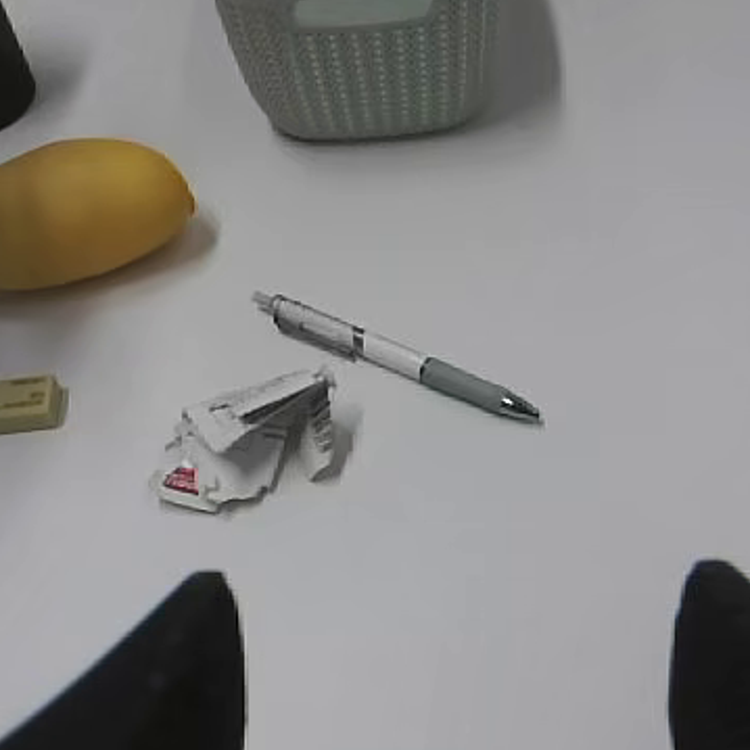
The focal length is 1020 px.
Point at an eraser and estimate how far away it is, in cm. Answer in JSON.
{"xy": [17, 404], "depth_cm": 42.7}
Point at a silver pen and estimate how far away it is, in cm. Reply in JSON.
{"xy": [306, 322], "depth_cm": 45.2}
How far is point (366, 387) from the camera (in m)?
0.437
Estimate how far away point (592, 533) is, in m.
0.389
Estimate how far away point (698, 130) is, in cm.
53.2
